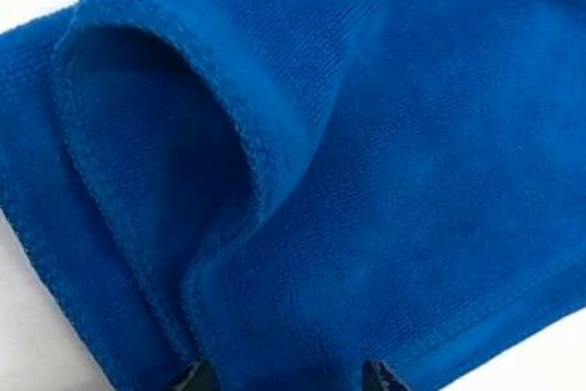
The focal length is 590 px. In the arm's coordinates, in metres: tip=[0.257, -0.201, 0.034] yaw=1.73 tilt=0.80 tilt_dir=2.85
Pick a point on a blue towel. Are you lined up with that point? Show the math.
Blue towel: at (309, 141)
Going straight down, the gripper lands at: (282, 364)
Gap right in the image ~ 0.001 m
Gap up in the image ~ 0.056 m
Image right, in the arm's axes = (cos(yaw), sin(yaw)) = (cos(1.73), sin(1.73)) = (-0.159, 0.987)
Image up, in the arm's axes = (-sin(yaw), cos(yaw)) = (-0.987, -0.159)
Move = gap right * image right + gap up * image up = 0.001 * (-0.159, 0.987) + 0.056 * (-0.987, -0.159) = (-0.055, -0.008) m
Goal = tip + move = (0.257, -0.201) + (-0.055, -0.008) = (0.202, -0.209) m
Length of the move = sqrt((-0.055)**2 + (-0.008)**2) = 0.056 m
Lined up (within 0.02 m)? 0.056 >= 0.02, so no
